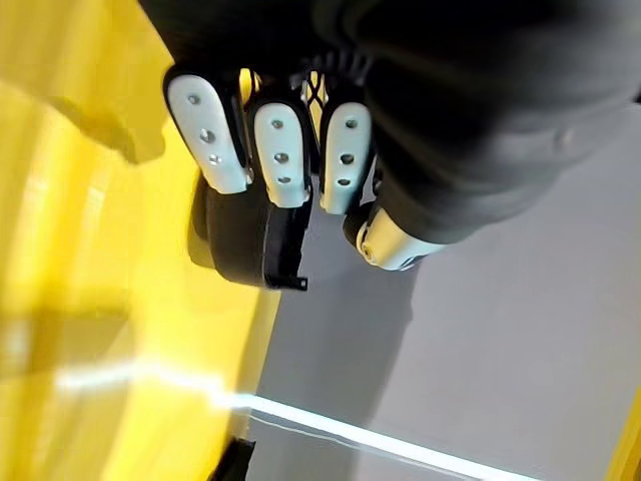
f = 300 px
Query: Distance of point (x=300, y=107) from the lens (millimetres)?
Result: 76 mm
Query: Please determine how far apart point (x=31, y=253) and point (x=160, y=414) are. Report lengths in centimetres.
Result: 17 cm
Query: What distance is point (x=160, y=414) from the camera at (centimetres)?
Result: 22 cm
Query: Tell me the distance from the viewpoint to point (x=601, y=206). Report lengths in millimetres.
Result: 772 mm
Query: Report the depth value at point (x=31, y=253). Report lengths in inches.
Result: 4 in
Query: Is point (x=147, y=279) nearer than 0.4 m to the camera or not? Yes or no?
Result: Yes
